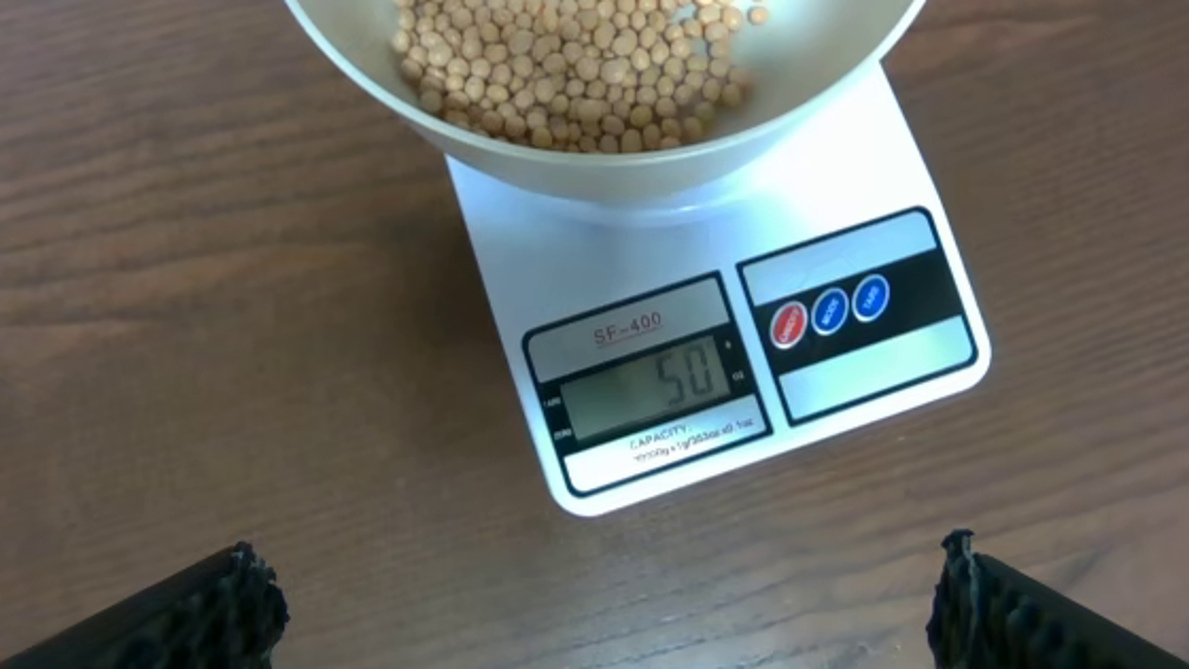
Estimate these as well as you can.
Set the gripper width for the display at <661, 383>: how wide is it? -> Side to side, the width of the display at <661, 383> is about 0.8 inches.
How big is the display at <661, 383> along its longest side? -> The span of the display at <661, 383> along its longest direction is 2.0 inches.
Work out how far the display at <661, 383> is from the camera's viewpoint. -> Measured from the camera, the display at <661, 383> is 8.7 inches away.
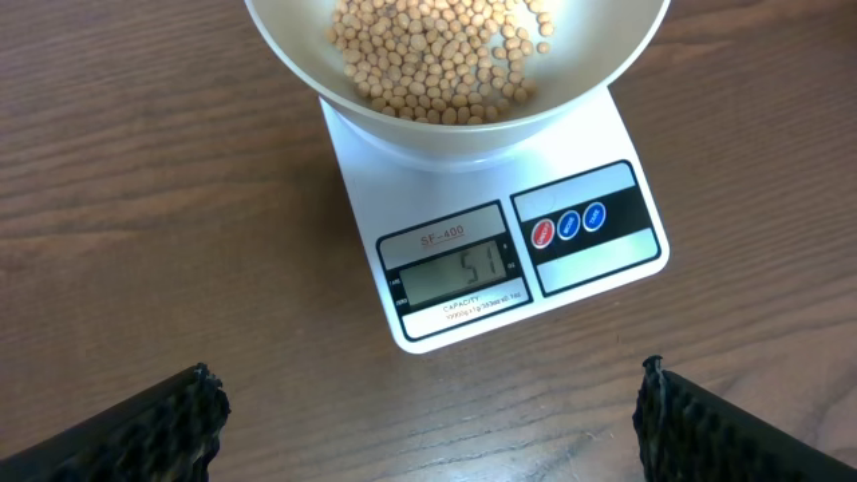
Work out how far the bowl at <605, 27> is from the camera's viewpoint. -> Measured from the camera, the bowl at <605, 27> is 7.4 inches away.
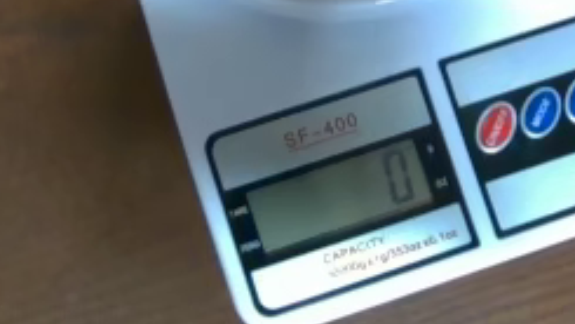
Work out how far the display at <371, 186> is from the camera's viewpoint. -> Measured from the camera, the display at <371, 186> is 8.8 inches away.
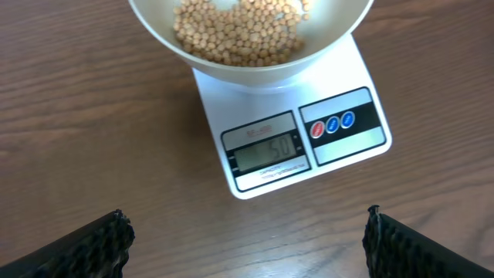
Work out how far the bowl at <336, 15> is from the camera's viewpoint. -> Measured from the camera, the bowl at <336, 15> is 8.0 inches away.
